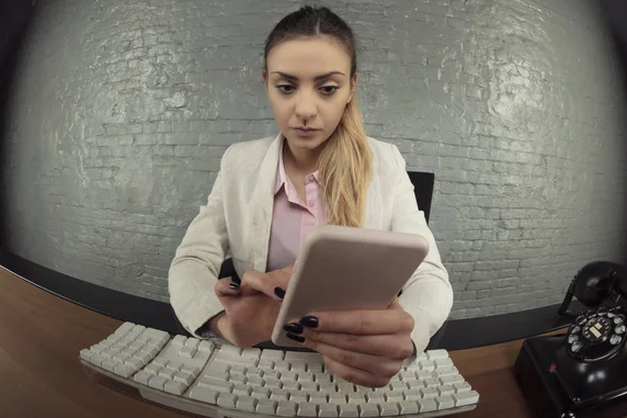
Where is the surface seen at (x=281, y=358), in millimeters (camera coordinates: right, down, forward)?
(-41, 192, 426)

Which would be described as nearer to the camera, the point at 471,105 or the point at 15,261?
the point at 471,105

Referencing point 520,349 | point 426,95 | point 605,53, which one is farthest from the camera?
point 520,349

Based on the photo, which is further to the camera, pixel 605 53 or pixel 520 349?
pixel 520 349

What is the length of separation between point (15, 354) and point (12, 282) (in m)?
0.13

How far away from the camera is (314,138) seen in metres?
0.32

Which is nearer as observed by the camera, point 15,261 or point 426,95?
point 426,95

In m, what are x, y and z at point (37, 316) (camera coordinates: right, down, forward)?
(-0.39, 0.15, 0.47)

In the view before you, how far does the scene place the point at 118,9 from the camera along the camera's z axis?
36cm

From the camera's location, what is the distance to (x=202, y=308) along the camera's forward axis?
35cm

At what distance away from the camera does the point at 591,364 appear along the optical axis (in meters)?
0.44

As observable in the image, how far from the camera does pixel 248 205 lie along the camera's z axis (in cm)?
34

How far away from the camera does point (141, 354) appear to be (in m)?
0.39

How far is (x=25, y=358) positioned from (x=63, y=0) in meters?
0.44

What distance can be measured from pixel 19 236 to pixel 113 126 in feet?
0.80

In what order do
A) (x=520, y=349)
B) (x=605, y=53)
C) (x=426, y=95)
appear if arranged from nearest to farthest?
(x=426, y=95), (x=605, y=53), (x=520, y=349)

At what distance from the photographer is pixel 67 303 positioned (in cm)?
47

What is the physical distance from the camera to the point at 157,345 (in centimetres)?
41

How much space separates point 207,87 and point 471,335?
1.54 ft

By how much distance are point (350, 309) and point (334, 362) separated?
9cm

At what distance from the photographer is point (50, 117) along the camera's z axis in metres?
0.40

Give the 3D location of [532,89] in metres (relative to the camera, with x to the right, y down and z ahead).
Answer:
(0.25, -0.14, 0.37)

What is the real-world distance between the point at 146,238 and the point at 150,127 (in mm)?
119
